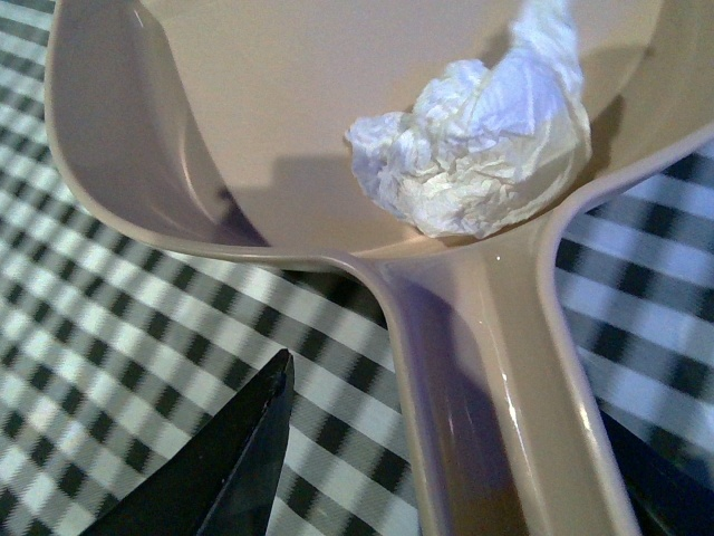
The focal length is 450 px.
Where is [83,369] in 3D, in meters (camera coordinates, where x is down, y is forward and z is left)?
(0.043, 0.201, 0.124)

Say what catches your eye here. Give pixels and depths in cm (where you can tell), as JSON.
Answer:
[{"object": "trash", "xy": [480, 146], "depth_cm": 12.1}, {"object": "beige-pink dustpan", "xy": [113, 134]}]

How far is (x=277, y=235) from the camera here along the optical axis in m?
0.163

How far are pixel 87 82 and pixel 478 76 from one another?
13.1 cm

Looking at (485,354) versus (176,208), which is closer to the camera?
(485,354)

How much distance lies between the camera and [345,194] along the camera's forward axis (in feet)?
0.528

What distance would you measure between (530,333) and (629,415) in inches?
3.31

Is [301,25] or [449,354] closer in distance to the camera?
[449,354]

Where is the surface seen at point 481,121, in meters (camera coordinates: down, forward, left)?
(-0.041, 0.119, -0.033)

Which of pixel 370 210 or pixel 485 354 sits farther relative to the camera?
pixel 370 210

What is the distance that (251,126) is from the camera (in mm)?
179

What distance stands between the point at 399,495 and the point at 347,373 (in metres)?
0.044

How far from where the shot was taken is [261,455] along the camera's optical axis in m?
0.077

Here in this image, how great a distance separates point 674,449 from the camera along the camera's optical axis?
0.129 metres

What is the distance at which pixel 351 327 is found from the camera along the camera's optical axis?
0.559 feet

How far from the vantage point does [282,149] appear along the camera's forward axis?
0.174m

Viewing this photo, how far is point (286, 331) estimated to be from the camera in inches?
7.00

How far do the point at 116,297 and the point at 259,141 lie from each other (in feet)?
0.341
